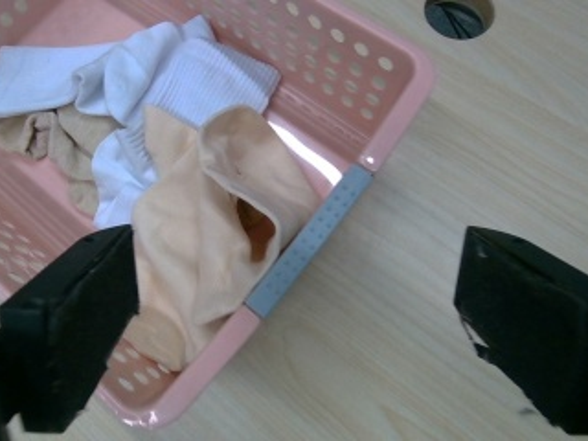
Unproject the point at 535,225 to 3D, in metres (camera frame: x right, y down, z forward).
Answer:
(0.149, 0.003, 0.259)

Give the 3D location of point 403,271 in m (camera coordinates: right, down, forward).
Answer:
(0.067, 0.031, 0.252)

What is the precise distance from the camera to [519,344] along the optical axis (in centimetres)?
7.8

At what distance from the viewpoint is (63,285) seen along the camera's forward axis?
0.07 m

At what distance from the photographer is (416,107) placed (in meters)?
0.19

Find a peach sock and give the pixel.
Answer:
(206, 221)

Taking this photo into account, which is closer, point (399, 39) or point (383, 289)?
point (399, 39)

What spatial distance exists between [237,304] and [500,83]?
9.31 inches

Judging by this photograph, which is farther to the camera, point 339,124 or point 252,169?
point 339,124

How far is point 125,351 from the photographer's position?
201 millimetres

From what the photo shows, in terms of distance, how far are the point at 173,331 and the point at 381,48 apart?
7.29 inches

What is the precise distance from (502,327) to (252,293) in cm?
10.1

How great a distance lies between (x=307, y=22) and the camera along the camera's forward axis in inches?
8.64

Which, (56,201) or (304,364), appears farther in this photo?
(56,201)

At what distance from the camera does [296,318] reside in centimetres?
24.3

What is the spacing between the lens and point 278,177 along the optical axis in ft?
0.83

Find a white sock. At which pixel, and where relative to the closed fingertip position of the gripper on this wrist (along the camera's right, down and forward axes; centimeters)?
(157, 85), offset (-8.9, -9.4, 14.0)

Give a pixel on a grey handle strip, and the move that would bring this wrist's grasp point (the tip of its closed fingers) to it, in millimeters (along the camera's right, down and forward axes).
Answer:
(309, 241), offset (7, 3, 58)

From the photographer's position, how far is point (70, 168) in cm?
24.7

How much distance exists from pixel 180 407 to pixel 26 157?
0.22 metres
